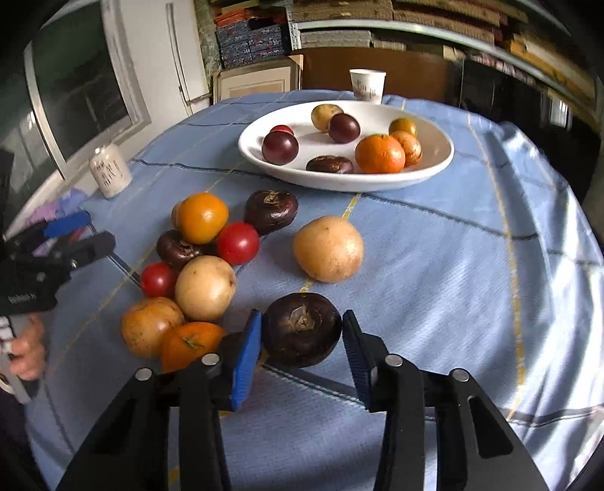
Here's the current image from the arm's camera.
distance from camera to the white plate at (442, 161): 0.18 m
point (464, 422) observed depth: 0.04 m
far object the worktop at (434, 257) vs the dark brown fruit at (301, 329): the worktop
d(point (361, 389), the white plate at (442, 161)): 0.21 m
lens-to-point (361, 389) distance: 0.08 m
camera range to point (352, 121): 0.24 m
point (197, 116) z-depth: 0.50 m
